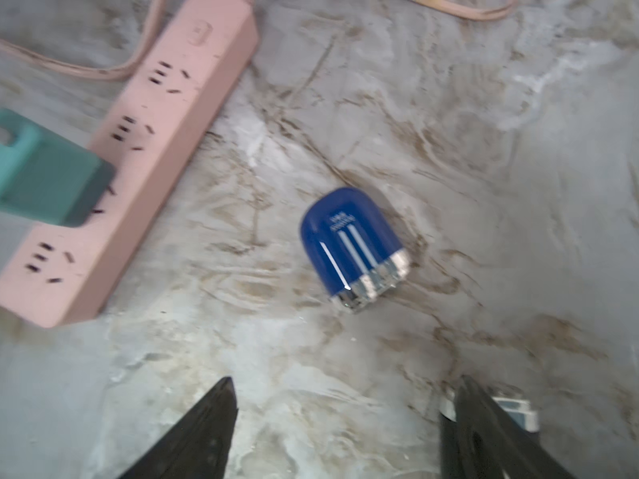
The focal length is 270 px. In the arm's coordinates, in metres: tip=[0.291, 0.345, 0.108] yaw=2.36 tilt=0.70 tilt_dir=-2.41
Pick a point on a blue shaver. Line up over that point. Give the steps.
Blue shaver: pixel (352, 248)
Spot straight below the gripper: (340, 350)
Offset right in the image ≈ 0.004 m
Offset up in the image ≈ 0.058 m
Image right, in the arm's axes = (cos(yaw), sin(yaw)) = (cos(2.36), sin(2.36)) = (-0.710, 0.704)
Image up, in the arm's axes = (-sin(yaw), cos(yaw)) = (-0.704, -0.710)
Move = offset right × image right + offset up × image up = 0.004 × (-0.710, 0.704) + 0.058 × (-0.704, -0.710) = (-0.044, -0.038) m
Goal = tip + move = (0.291, 0.345) + (-0.044, -0.038) = (0.247, 0.307) m
Length of the move = √((-0.044)² + (-0.038)²) = 0.058 m
Lined up before the move (within 0.02 m)? 0.058 ≥ 0.02, so no
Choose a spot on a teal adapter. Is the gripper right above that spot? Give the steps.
Teal adapter: pixel (38, 174)
Spot straight below the gripper: (340, 350)
Offset right in the image ≈ -0.146 m
Offset up in the image ≈ 0.083 m
Image right, in the arm's axes = (cos(yaw), sin(yaw)) = (cos(2.36), sin(2.36)) = (-0.710, 0.704)
Image up, in the arm's axes = (-sin(yaw), cos(yaw)) = (-0.704, -0.710)
Move = offset right × image right + offset up × image up = -0.146 × (-0.710, 0.704) + 0.083 × (-0.704, -0.710) = (0.045, -0.162) m
Goal = tip + move = (0.291, 0.345) + (0.045, -0.162) = (0.336, 0.183) m
Length of the move = √(0.045² + (-0.162)²) = 0.168 m
Lined up (within 0.02 m)? 0.168 ≥ 0.02, so no
